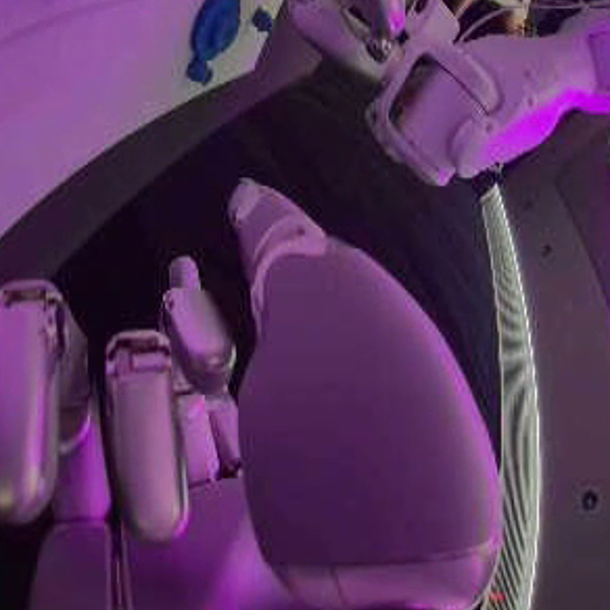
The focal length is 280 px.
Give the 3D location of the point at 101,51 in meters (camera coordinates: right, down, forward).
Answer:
(-0.128, -0.138, 0.126)

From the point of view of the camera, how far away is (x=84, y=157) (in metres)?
0.18

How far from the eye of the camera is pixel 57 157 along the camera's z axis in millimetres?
146

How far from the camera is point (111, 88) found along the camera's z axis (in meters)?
0.16

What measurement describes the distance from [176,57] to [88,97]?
97 millimetres

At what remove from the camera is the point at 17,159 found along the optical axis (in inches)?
4.32

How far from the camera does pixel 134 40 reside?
0.483 ft

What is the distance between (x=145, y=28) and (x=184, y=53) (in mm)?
69

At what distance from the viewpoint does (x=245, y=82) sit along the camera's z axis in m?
0.40

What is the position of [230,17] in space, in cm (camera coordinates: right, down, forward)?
(-6.0, -21.4, 20.5)

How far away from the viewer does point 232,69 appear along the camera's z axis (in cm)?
32.3

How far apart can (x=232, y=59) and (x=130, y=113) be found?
0.539 ft

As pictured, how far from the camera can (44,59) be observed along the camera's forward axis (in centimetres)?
9.0

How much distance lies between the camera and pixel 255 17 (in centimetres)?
26.2

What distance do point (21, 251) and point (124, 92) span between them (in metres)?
0.14

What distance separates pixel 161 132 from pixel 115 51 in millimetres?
155

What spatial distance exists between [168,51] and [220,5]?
0.185 feet

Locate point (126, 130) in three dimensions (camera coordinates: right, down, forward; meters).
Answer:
(-0.161, -0.133, 0.209)
